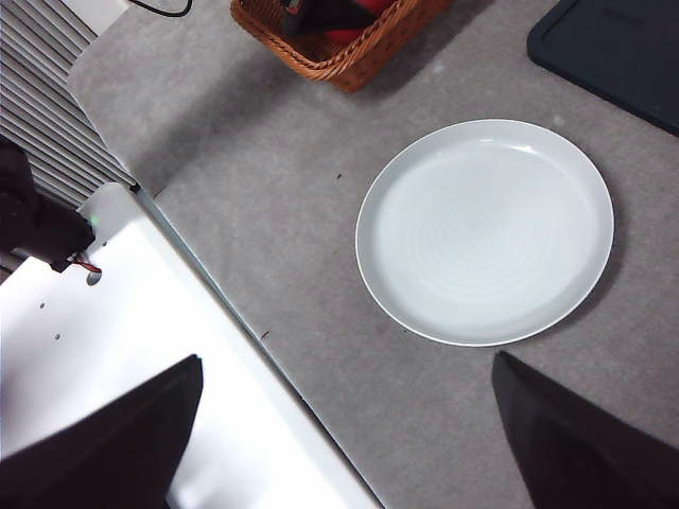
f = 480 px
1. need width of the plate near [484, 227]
approximately 18.5 centimeters
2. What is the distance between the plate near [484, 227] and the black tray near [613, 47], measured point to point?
approximately 18.3 centimeters
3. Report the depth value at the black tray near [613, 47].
approximately 38.6 centimeters
